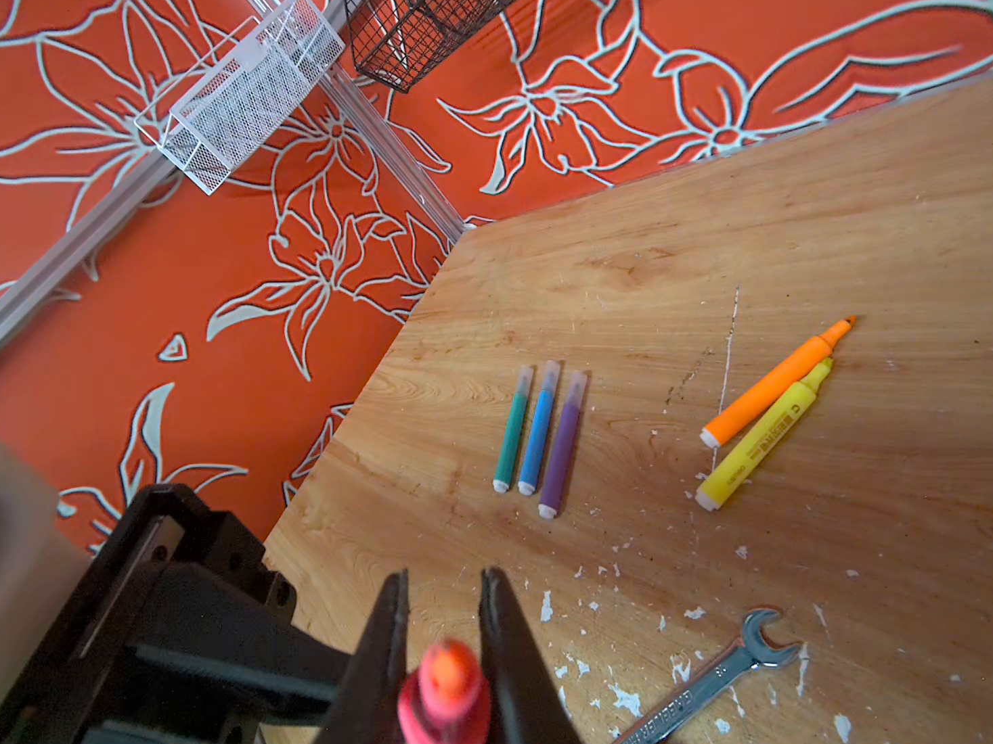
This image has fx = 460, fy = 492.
**Question:** If the yellow pen at pixel x=797, y=400 were pushed straight away from the green pen at pixel x=503, y=475, which way would it move from the camera's view, left or right?
**Answer:** Right.

**Question:** Of the blue marker pen at pixel x=539, y=430 and the orange pen at pixel x=756, y=400, how many sit further left in the photo than the orange pen at pixel x=756, y=400: one or none?
**Answer:** One.

**Question:** To tap the green pen at pixel x=503, y=475 on the edge farthest from the gripper, which edge should the gripper aim for, right or left as seen by the camera?
**Answer:** Right.

**Question:** Suppose a check flags an error unless the yellow pen at pixel x=797, y=400 sits left of the gripper from the camera's view. Would the check pass?
**Answer:** No.

**Question:** Seen from the camera, does reaching the blue marker pen at pixel x=539, y=430 from its right put the hand between the orange pen at pixel x=756, y=400 and the blue marker pen at pixel x=539, y=430?
**Answer:** Yes.

